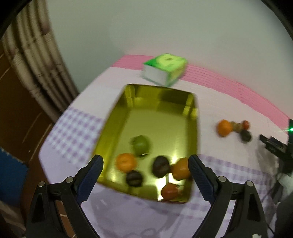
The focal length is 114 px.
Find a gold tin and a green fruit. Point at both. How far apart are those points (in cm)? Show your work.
Gold tin: at (131, 102), depth ≈ 30.2 cm
Green fruit: at (140, 145), depth ≈ 20.2 cm
Gap across the image ≈ 10.1 cm
Depth gap = 30.2 - 20.2 = 10.0 cm
Total distance = √(gap across the image² + depth gap²) = √(10.1² + 10.0²) = 14.2 cm
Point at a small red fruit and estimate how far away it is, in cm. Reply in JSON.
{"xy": [169, 191], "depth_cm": 15.8}
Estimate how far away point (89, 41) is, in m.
0.488
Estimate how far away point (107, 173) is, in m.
0.203
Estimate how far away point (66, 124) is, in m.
0.271
